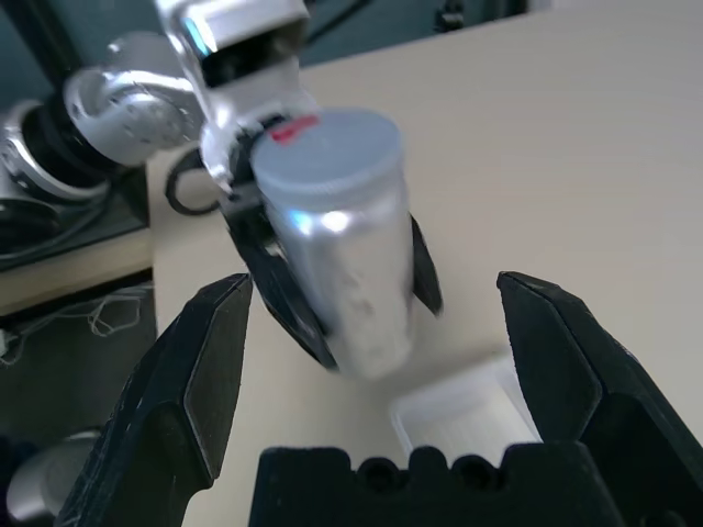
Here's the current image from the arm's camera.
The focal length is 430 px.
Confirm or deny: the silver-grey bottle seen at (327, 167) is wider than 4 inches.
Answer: No
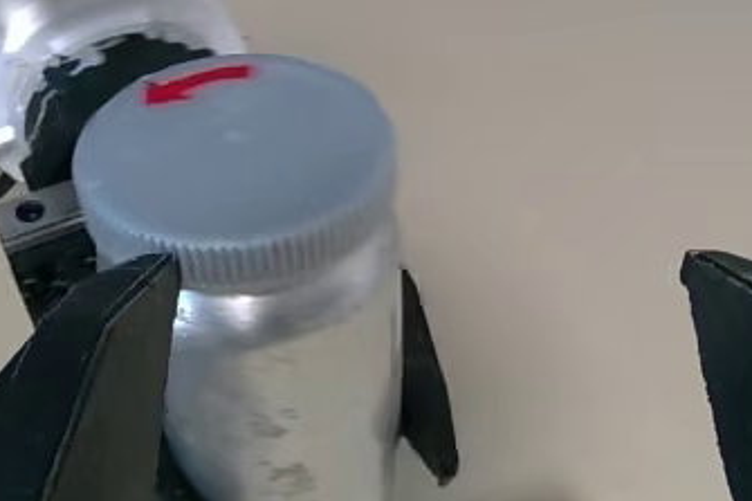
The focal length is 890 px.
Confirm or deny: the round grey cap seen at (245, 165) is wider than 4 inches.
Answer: No
